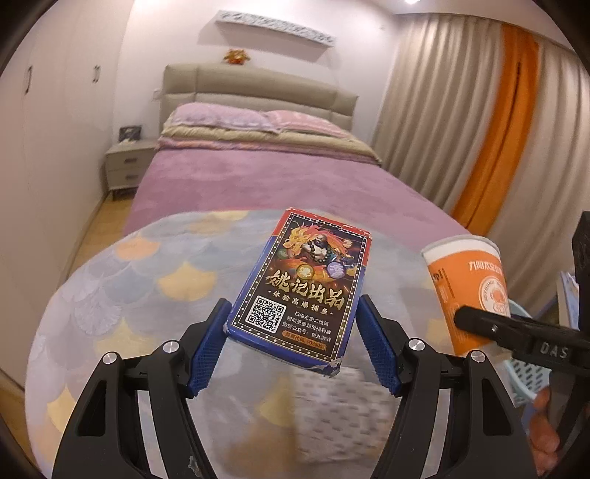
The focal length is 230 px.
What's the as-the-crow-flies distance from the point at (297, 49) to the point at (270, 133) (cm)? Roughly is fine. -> approx. 118 cm
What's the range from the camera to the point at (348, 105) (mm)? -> approx. 2008 mm
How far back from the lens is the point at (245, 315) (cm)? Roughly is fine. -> approx. 11 cm
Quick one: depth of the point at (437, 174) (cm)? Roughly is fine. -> approx. 175 cm
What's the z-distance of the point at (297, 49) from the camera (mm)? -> approx. 1592 mm
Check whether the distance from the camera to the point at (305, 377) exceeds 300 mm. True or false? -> false
